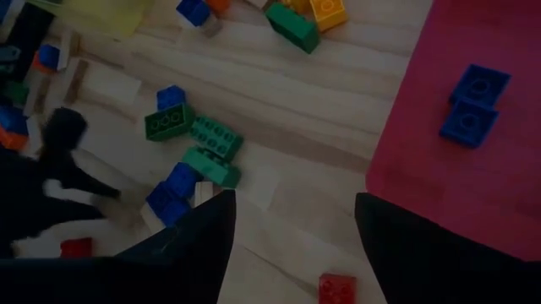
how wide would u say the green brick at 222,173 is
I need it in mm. 25 mm
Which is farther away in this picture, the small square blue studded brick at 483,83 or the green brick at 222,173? the green brick
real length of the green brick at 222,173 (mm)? 69 mm
